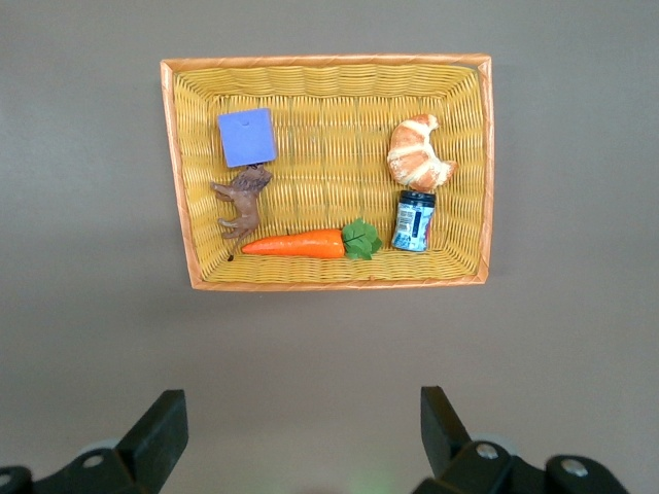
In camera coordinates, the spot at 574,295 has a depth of 594 mm.
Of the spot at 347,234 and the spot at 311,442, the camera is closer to the spot at 347,234.
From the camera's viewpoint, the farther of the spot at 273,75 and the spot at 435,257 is the spot at 435,257.
